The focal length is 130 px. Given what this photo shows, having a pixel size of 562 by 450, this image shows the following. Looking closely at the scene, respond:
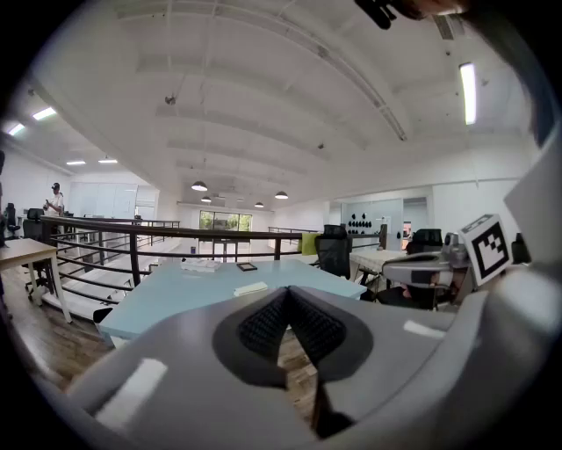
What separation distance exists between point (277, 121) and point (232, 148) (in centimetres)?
184.3

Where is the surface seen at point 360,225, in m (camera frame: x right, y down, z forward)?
(3.381, 0.094, 5.255)

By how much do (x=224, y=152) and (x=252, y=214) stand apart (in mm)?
3368

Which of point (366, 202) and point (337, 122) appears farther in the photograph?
point (366, 202)

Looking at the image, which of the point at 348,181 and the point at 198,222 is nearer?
the point at 348,181

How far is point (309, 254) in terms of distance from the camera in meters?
1.54

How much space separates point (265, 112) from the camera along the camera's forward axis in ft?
8.55

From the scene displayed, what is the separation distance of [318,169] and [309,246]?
4543 millimetres

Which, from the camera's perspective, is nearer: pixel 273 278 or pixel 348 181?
pixel 273 278

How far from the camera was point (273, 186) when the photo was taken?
671.0 cm

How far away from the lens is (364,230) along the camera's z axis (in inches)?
199.32

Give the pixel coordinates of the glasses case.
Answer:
(250, 288)

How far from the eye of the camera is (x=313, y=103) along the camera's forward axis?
2.19 metres

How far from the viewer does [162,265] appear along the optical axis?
704mm

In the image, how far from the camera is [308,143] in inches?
146.88

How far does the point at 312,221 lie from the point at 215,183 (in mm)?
4971

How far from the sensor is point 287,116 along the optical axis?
2705 millimetres

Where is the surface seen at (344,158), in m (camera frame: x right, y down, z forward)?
(2.151, -2.235, 4.068)
